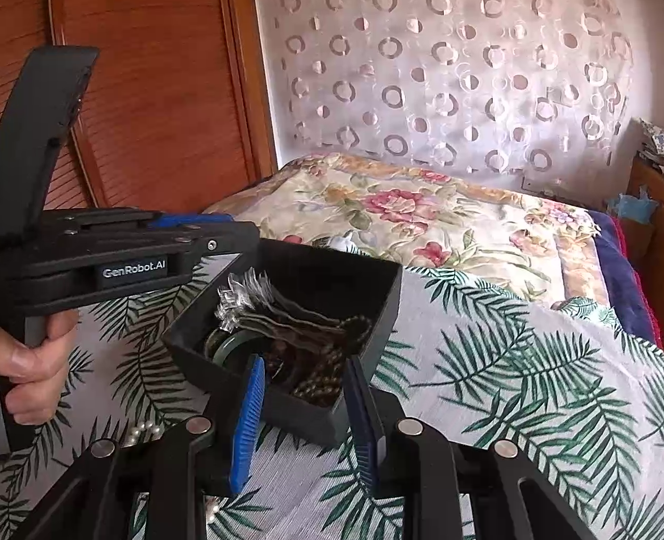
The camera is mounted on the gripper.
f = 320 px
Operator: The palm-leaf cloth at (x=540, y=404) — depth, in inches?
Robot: Roughly 7.2 in.
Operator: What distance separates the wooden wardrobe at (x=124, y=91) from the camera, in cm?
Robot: Roughly 69.4 cm.
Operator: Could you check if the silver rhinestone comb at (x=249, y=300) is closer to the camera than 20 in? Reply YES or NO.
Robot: YES.
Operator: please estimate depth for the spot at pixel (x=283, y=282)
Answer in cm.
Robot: Roughly 27.7 cm.
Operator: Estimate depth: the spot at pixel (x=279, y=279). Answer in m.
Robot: Roughly 0.278 m.
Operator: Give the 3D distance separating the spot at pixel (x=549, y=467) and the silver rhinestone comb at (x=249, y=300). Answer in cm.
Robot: Roughly 25.7 cm.
